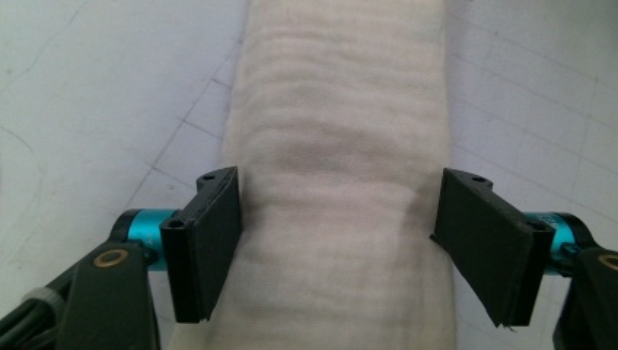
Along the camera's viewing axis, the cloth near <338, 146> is 0.089 meters out.
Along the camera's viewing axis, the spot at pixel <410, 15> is 0.103 meters out.
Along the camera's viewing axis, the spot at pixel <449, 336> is 0.083 meters out.
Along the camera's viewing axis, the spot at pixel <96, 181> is 0.105 meters out.
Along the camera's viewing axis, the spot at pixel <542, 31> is 0.145 meters out.
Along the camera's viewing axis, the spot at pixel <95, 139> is 0.109 meters out.
